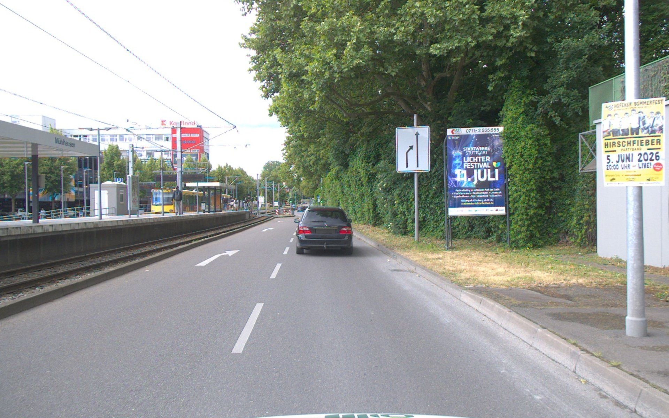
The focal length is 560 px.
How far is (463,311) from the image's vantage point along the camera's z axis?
8.24m

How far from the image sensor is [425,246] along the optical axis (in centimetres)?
1772

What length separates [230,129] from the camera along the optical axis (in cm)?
4237

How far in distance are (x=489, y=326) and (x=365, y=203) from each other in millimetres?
28027

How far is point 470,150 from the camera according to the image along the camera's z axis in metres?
17.8

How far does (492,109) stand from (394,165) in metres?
4.61

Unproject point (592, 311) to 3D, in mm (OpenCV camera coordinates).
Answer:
(3219, 1287, 7161)

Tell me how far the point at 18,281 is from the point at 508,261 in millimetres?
11475

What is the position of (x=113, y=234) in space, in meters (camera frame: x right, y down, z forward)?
(-9.53, 1.17, 23.71)

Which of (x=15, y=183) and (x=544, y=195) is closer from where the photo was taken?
(x=544, y=195)

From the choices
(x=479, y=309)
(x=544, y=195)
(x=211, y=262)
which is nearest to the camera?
(x=479, y=309)

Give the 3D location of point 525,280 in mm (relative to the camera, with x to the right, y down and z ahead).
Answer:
(3281, 1273, 9972)

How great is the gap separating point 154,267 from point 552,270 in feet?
30.0

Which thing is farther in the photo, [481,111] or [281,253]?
[481,111]

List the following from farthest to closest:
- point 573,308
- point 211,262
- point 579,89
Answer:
point 579,89 → point 211,262 → point 573,308

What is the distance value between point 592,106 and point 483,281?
28.1ft

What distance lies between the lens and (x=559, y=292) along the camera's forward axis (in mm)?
8892

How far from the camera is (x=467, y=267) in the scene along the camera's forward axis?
12458 mm

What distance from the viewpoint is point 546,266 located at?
39.6ft

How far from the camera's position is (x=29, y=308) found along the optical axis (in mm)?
8086

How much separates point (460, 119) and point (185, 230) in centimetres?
2163

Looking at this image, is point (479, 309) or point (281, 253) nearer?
point (479, 309)

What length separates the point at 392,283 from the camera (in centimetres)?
1113
